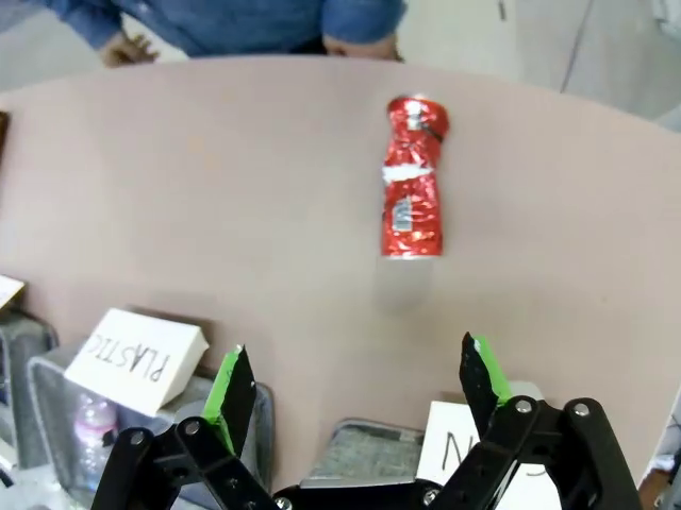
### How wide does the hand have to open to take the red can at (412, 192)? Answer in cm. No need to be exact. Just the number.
4

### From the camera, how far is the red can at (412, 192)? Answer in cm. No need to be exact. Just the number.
29

